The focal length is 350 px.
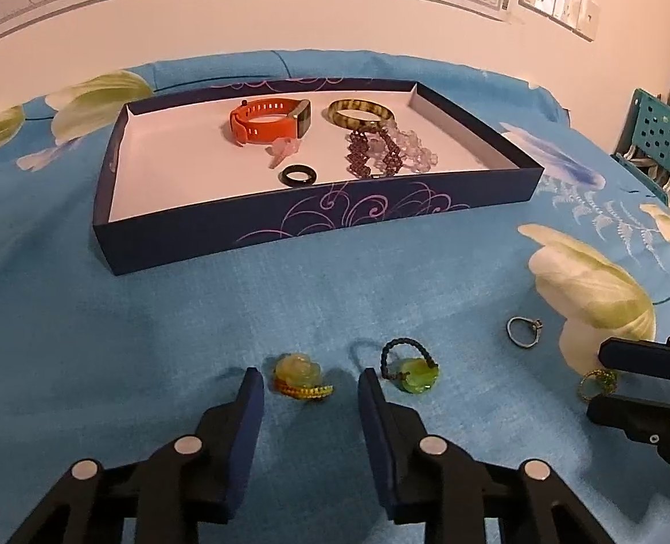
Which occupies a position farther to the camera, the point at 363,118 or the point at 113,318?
the point at 363,118

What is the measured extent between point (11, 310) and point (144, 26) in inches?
12.50

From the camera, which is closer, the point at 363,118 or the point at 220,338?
the point at 220,338

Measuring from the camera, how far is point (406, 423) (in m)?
0.09

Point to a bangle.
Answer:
(359, 113)

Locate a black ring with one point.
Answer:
(299, 176)

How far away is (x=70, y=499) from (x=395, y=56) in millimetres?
499

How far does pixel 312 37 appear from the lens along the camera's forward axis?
1.150 feet

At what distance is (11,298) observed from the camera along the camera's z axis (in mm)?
127

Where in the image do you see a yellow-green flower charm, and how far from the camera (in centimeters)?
[299, 374], 12.2 centimeters

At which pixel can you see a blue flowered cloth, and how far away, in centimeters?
(136, 333), 13.1 centimeters

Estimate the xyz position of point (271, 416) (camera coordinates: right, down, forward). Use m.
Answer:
(-0.022, 0.051, 0.116)

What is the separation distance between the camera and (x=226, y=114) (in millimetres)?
280

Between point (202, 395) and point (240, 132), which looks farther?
point (240, 132)

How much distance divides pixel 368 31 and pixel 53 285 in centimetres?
42.6

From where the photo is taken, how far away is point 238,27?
31.0 centimetres

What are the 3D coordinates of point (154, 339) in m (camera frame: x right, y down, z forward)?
(-0.074, 0.027, 0.130)

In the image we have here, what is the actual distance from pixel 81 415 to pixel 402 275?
0.16m

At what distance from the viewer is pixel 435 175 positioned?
19.2 centimetres

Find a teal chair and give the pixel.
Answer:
(663, 139)

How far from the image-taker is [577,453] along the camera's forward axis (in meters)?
0.11

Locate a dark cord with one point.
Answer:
(408, 368)

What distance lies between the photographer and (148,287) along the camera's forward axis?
5.85 inches
